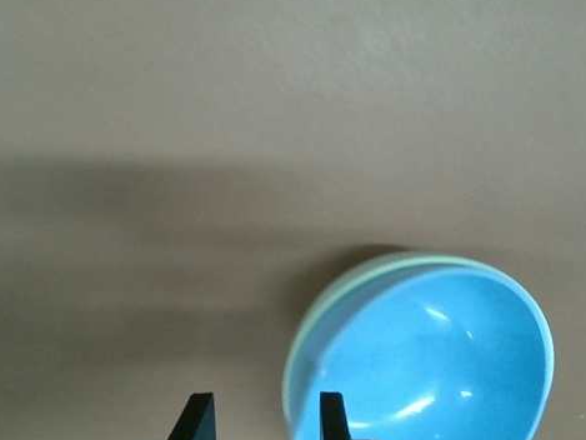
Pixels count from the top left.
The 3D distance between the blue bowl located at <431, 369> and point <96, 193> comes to 202 millimeters.
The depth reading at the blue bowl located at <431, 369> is 265 millimeters.
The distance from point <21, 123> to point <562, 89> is 275 millimeters.
